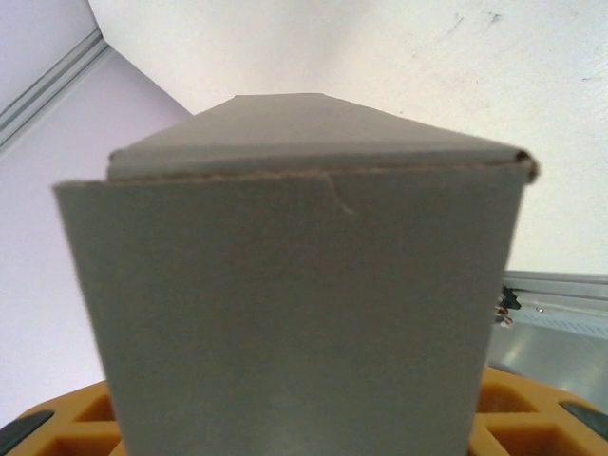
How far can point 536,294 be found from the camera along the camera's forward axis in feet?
1.453

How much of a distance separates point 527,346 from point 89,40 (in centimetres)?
91.7

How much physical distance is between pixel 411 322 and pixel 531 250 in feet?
1.294

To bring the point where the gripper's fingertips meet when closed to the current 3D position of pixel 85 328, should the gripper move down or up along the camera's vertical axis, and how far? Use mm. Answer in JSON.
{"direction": "down", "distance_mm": 158}

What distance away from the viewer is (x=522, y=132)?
26.9 cm

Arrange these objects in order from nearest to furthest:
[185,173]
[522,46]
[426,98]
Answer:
[185,173], [522,46], [426,98]

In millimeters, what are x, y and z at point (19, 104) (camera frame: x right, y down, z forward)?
(-529, -228, 678)

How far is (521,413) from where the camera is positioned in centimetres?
6.1

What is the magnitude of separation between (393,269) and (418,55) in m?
0.273

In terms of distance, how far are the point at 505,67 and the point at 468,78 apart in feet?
0.091

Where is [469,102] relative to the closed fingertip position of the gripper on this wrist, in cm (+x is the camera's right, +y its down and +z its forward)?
(12.2, -13.0, 18.3)

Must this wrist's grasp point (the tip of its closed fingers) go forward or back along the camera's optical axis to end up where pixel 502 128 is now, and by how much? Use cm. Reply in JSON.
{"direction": "forward", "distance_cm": 18.4}

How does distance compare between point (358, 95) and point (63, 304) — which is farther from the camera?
point (63, 304)

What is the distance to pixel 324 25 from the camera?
0.310 meters

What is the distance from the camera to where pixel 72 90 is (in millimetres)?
726

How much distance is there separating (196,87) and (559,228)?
0.545 metres

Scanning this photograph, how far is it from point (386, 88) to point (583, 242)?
0.714ft

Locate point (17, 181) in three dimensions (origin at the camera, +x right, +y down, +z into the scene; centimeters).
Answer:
(-53.4, -8.4, 68.1)

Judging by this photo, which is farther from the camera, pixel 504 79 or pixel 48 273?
pixel 48 273

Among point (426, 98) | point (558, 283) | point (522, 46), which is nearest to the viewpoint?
point (522, 46)

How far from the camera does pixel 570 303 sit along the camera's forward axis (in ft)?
1.343

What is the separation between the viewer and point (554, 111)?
239 mm

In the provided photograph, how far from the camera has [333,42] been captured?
0.319m

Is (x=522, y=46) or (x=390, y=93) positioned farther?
(x=390, y=93)

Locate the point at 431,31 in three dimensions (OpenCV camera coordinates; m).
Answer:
(0.086, -0.133, 0.250)

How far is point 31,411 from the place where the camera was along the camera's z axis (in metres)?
0.065

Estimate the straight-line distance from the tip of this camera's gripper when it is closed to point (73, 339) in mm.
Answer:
770
